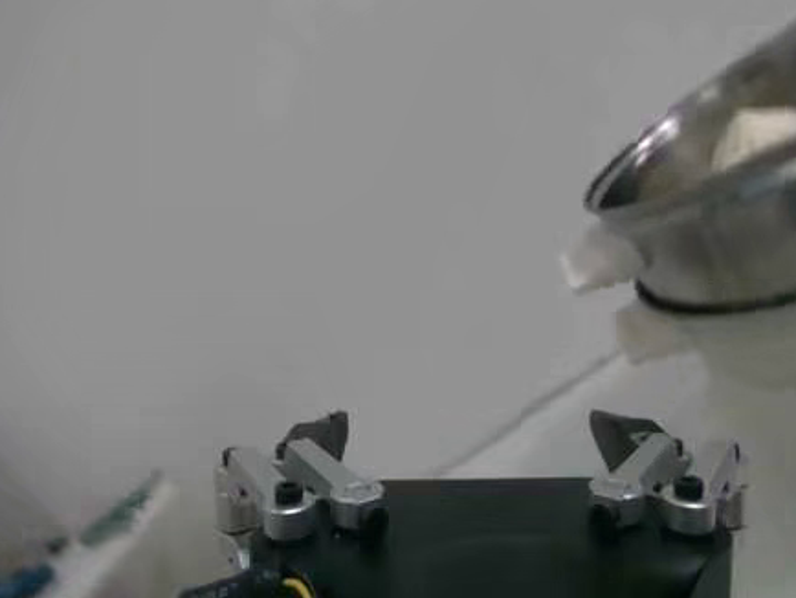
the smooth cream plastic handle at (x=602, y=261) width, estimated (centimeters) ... 4.2
